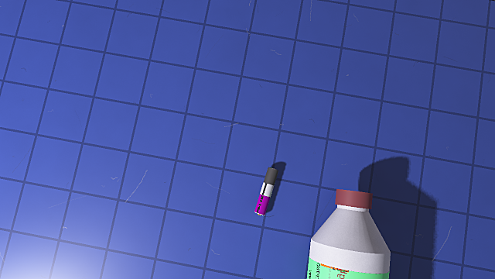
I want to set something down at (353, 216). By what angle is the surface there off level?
36°
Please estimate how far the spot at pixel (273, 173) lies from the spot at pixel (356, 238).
3.7 inches
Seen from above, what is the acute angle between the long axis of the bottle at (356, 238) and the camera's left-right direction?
83°
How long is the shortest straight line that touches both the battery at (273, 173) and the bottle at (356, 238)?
1.8 inches
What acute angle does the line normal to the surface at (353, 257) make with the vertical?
9°
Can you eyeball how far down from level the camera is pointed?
83°
